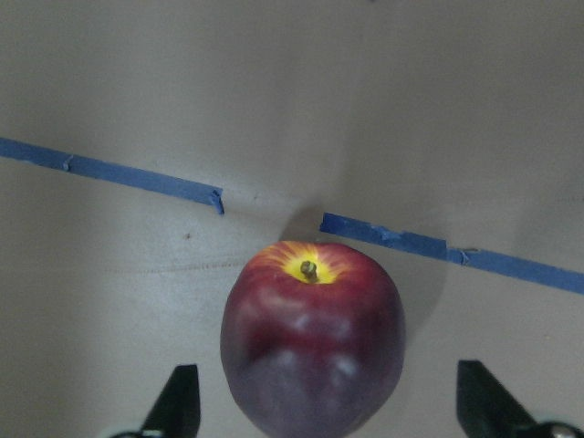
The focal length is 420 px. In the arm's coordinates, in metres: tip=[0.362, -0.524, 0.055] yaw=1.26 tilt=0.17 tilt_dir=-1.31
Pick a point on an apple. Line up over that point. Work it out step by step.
Apple: pixel (313, 332)
Where the gripper would land: (325, 371)
Offset right in the picture: about -0.003 m
Offset up in the picture: about 0.019 m
Picture right, in the arm's axes = (cos(yaw), sin(yaw)) = (cos(1.26), sin(1.26)) = (0.306, 0.952)
Picture up, in the arm's axes = (-sin(yaw), cos(yaw)) = (-0.952, 0.306)
Move = offset right * picture right + offset up * picture up = -0.003 * (0.306, 0.952) + 0.019 * (-0.952, 0.306) = (-0.019, 0.003) m
Goal = tip + move = (0.362, -0.524) + (-0.019, 0.003) = (0.343, -0.521) m
Distance to move = sqrt((-0.019)^2 + 0.003^2) = 0.019 m
Lined up before moving (within 0.02 m)? 0.019 < 0.02, so yes
